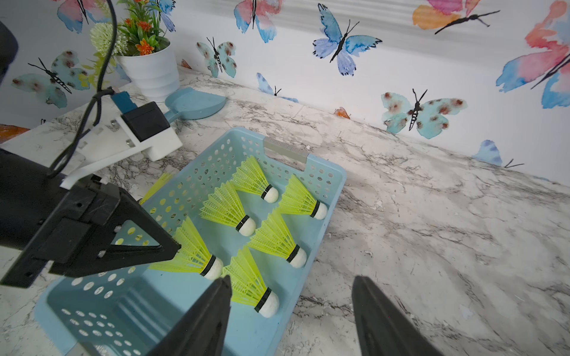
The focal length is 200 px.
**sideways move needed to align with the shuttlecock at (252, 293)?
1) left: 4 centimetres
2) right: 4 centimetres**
1) left: 4 centimetres

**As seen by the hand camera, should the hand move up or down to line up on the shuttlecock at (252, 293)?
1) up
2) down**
2) down

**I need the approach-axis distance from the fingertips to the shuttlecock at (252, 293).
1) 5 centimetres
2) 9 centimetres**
2) 9 centimetres

